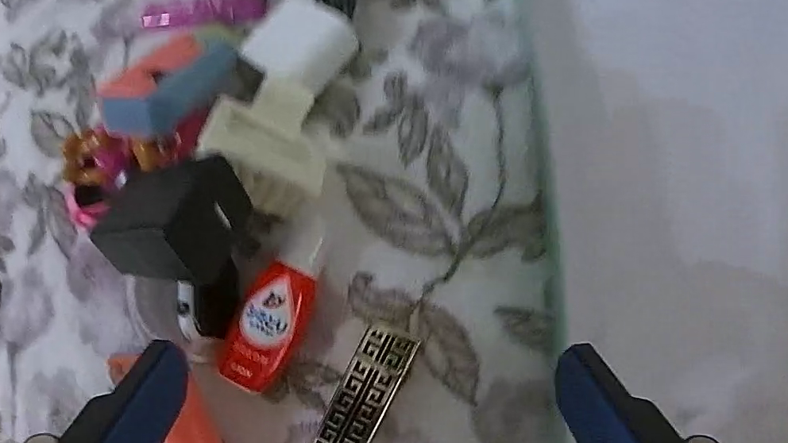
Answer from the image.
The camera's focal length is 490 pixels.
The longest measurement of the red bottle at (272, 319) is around 7 cm.
